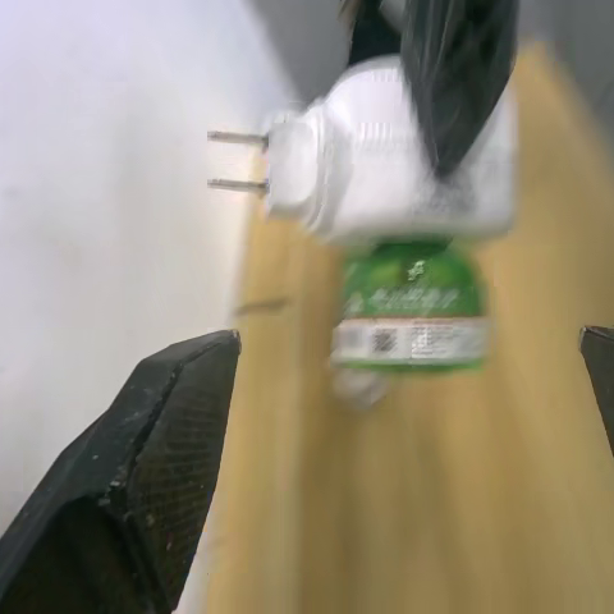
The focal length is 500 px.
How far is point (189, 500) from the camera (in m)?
0.073
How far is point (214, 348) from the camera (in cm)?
8.6
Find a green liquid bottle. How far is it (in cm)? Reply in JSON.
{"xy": [412, 293], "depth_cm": 12.7}
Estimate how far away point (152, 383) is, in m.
0.071
